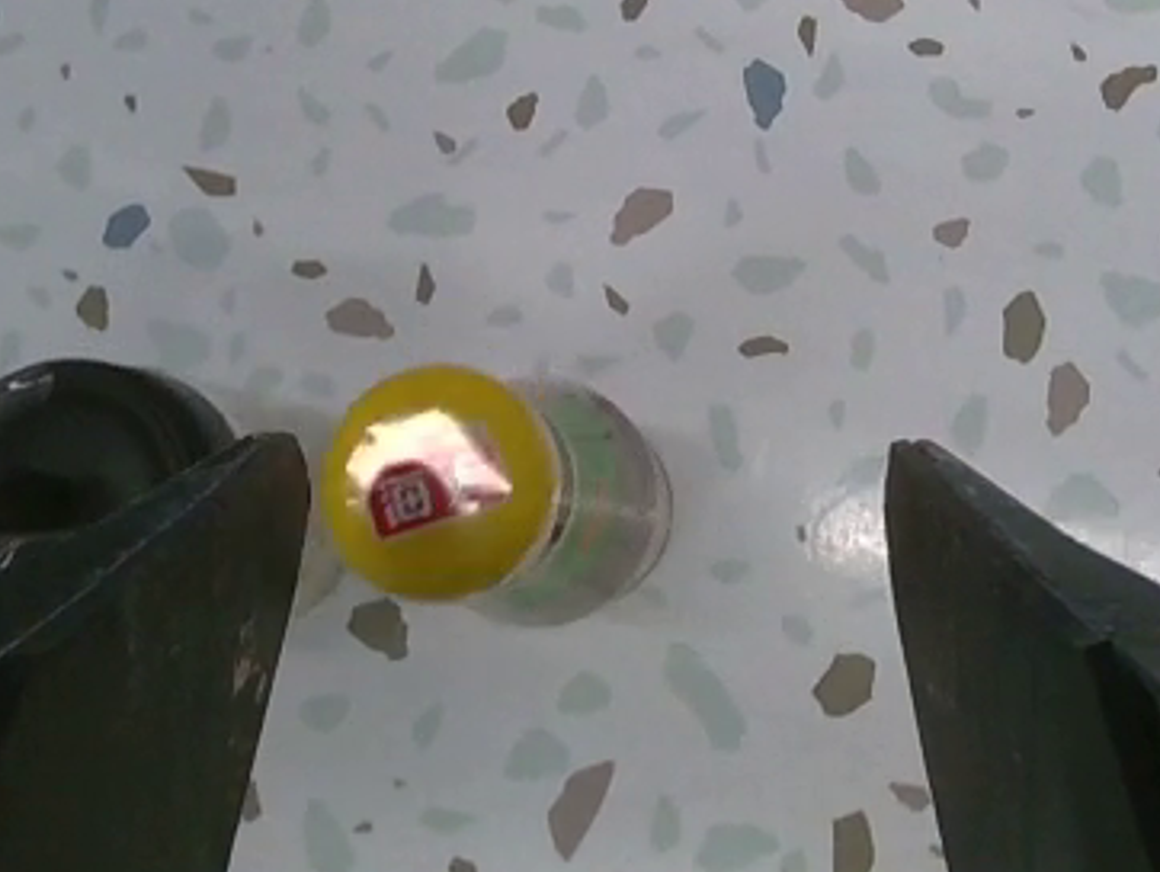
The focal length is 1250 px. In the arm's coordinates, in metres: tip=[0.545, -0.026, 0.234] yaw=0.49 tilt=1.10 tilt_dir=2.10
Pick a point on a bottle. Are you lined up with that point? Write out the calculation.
Bottle: at (482, 488)
Going straight down, the gripper lands at: (677, 534)
Offset right in the picture ≈ -0.017 m
Offset up in the picture ≈ -0.001 m
Picture right, in the arm's axes = (cos(yaw), sin(yaw)) = (cos(0.49), sin(0.49)) = (0.882, 0.471)
Picture up, in the arm's axes = (-sin(yaw), cos(yaw)) = (-0.471, 0.882)
Move = offset right × picture right + offset up × picture up = -0.017 × (0.882, 0.471) + (-0.001) × (-0.471, 0.882) = (-0.015, -0.009) m
Target = tip + move = (0.545, -0.026) + (-0.015, -0.009) = (0.530, -0.035) m
Distance to move = √((-0.015)² + (-0.009)²) = 0.017 m
Lined up (within 0.02 m)? 0.017 < 0.02, so yes
